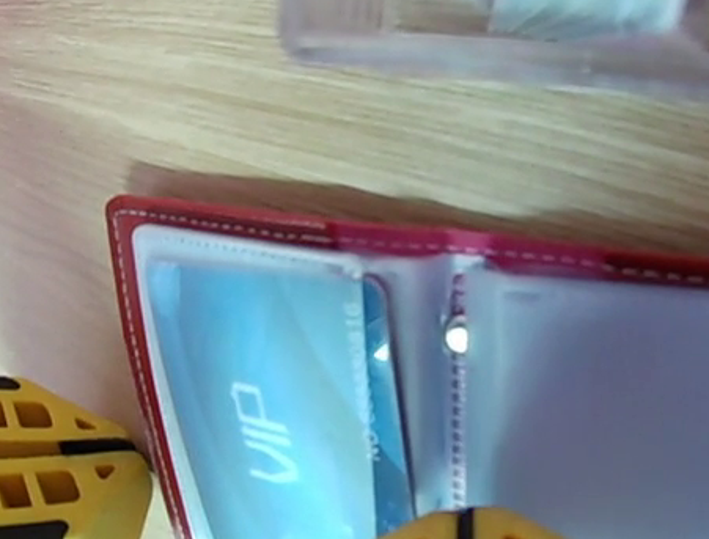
- How far from the camera would you say the surface at [110, 536] is in inches? A rough figure will do.
- 5 inches
- Give me the range from the camera to the surface at [508, 192]. Answer in inches. A rough figure will do.
- 4 inches
- In three-dimensional space, how far apart are the surface at [148, 500] and the surface at [153, 216] in inches? A rough figure will do.
- 3 inches
- Say the depth of the surface at [99, 351]. Answer in inches. A rough figure will do.
- 6 inches
- Which one is closer up, the surface at [148, 500] or the surface at [153, 216]?
- the surface at [153, 216]
- Between the surface at [426, 277] and the surface at [137, 208], which is further from where the shot was taken?
- the surface at [137, 208]
- how far is the surface at [110, 536] from the surface at [508, 192] in real life
Answer in inches. A rough figure will do.
- 5 inches
